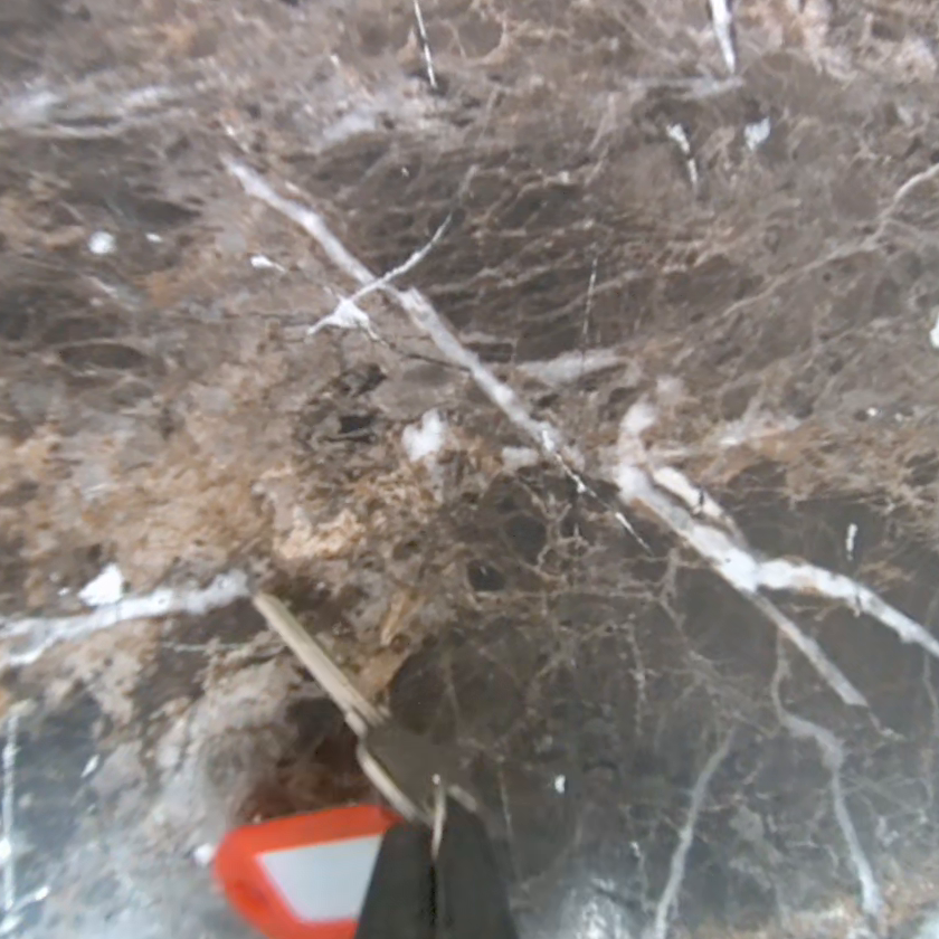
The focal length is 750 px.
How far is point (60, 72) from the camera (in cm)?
14.1
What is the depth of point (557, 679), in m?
0.138
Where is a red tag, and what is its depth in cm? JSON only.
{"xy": [294, 866], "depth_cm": 12.2}
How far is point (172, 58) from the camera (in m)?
0.144
